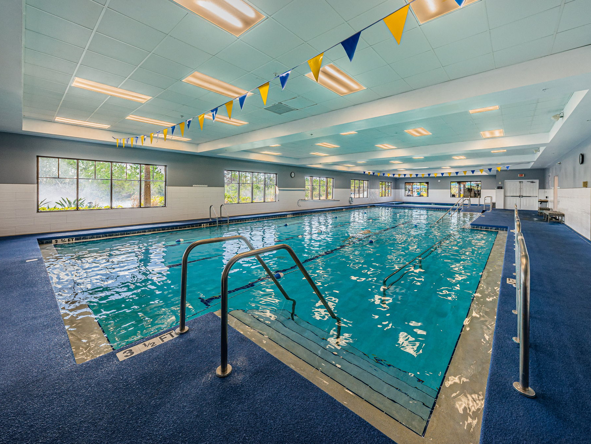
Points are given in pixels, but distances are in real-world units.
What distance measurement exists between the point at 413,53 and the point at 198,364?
14.5 ft

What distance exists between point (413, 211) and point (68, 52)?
17.2m

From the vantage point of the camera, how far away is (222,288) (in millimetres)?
1552

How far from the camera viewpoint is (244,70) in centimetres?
408

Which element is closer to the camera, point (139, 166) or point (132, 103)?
point (132, 103)

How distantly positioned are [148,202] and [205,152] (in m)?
2.96

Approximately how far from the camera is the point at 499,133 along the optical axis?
8.04 m

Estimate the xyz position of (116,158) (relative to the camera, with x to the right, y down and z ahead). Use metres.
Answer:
(-6.12, -2.17, 9.10)

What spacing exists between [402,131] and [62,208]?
433 inches

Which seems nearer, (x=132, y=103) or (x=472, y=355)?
(x=472, y=355)

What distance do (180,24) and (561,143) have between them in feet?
34.1

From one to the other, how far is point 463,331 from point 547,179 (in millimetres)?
18408

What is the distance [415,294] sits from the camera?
11.6 feet

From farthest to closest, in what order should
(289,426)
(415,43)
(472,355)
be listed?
(415,43) > (472,355) > (289,426)

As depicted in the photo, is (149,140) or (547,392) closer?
(547,392)

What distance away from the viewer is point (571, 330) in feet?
6.73

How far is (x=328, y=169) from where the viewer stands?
17.6 metres

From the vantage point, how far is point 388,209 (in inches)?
729

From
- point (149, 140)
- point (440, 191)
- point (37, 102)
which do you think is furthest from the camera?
point (440, 191)

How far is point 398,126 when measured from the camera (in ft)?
24.1

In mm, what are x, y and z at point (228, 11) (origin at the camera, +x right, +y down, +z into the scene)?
(-726, -2310, 2831)

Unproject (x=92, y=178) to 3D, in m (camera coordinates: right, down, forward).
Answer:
(-6.60, -1.41, 8.69)

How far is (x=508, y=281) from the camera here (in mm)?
3365
